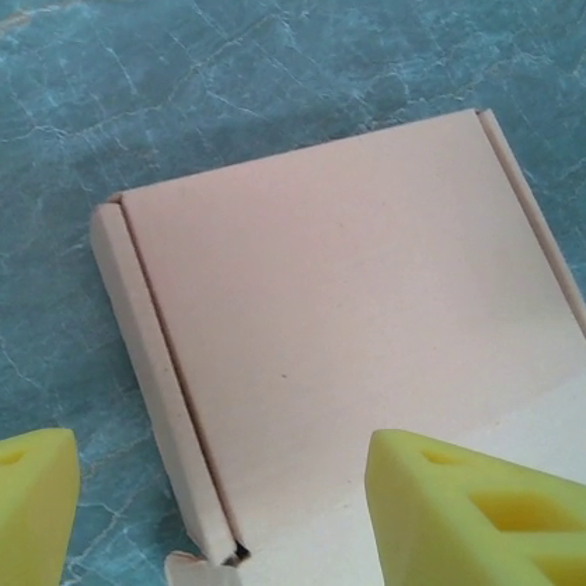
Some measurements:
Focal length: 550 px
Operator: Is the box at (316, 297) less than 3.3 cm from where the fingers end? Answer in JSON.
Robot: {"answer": false}
